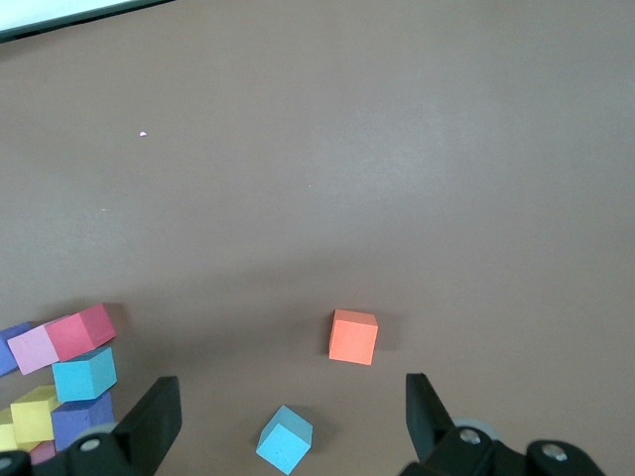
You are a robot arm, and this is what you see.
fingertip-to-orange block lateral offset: right 6.3 centimeters
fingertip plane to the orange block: 37.4 centimeters
